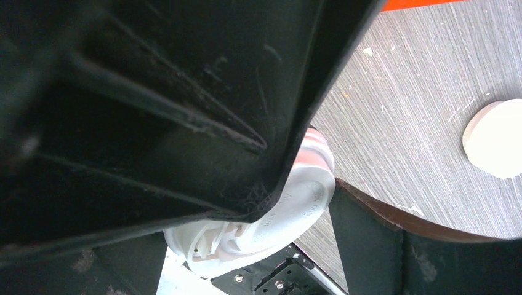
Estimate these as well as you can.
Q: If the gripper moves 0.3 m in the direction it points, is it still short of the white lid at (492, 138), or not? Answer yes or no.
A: No.
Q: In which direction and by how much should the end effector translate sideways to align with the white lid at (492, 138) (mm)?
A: 263 mm right.
